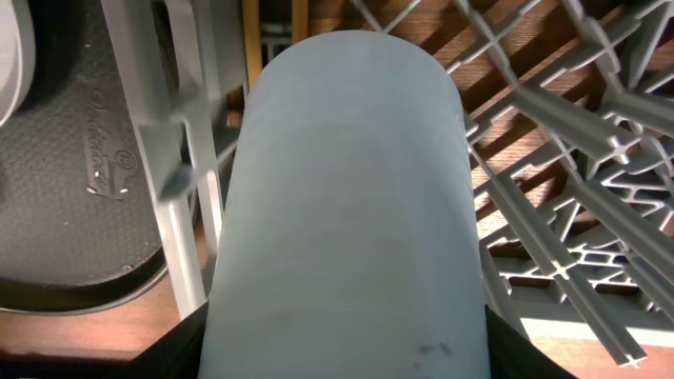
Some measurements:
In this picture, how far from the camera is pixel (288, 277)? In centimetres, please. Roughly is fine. Its depth is about 6 centimetres.
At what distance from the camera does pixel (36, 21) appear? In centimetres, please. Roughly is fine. 19 centimetres.
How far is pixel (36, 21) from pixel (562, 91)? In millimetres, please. Close to 298 millimetres.
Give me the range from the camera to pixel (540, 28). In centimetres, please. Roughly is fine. 17 centimetres, roughly.
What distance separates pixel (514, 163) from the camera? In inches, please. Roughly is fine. Approximately 8 inches.
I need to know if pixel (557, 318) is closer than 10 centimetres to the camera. nope
